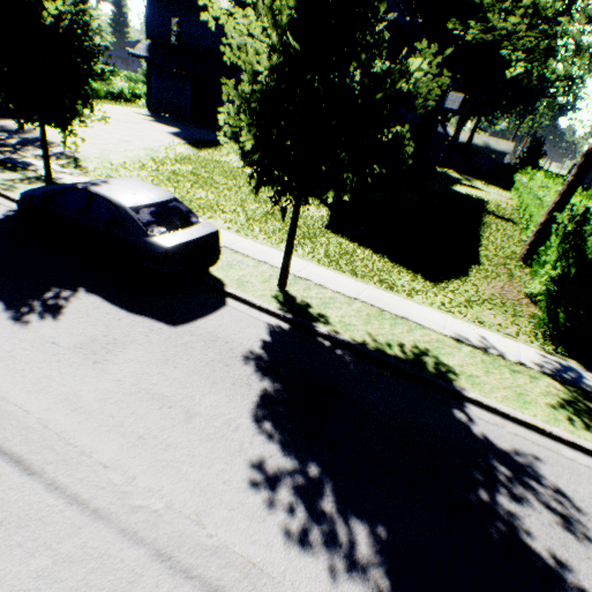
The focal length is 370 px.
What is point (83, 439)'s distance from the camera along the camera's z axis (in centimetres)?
441

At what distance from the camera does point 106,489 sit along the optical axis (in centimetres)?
391

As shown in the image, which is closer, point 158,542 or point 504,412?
point 158,542

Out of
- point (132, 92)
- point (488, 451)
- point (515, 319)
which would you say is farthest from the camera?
point (132, 92)

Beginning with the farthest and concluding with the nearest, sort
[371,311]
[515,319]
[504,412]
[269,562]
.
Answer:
[515,319]
[371,311]
[504,412]
[269,562]

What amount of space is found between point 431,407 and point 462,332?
327cm

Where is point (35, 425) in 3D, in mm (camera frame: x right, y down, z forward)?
(-3126, 1570, 4473)

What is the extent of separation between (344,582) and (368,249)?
1061 centimetres

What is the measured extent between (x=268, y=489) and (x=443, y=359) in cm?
480

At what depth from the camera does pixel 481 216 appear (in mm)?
20270

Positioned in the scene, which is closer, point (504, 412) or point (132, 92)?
point (504, 412)

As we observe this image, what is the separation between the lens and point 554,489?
5015 millimetres

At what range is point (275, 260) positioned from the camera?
10.5 metres

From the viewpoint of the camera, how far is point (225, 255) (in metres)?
10.1

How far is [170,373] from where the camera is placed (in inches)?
225

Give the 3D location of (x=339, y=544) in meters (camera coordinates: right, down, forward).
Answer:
(0.48, 2.70, 3.79)

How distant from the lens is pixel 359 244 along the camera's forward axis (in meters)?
13.2

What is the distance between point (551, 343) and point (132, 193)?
10.8 m

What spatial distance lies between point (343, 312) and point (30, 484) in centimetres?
625

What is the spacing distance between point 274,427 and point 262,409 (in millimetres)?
385

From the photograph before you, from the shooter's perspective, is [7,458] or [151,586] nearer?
[151,586]

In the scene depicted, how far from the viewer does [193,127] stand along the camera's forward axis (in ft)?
87.8

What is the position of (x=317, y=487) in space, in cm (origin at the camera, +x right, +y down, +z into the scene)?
(28, 237, 437)
